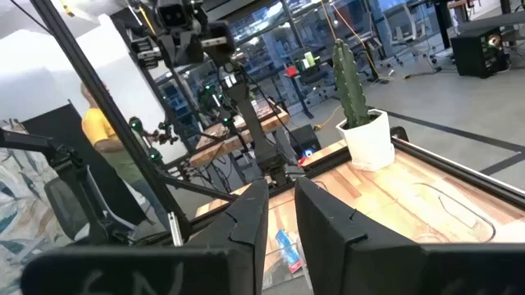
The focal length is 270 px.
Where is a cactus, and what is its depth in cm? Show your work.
Position in the image: (345, 68)
Opposite edges: (336, 41), (360, 125)
Size in the image = sqrt((360 - 336)^2 + (125 - 41)^2) = 87 px
Actual size: about 23.7 cm
Distance from the camera = focal length * actual size / size in the image = 270 * 23.7 / 87 = 73.6 cm
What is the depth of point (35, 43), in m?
3.150
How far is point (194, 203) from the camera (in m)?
1.128
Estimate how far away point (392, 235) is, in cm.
6.3
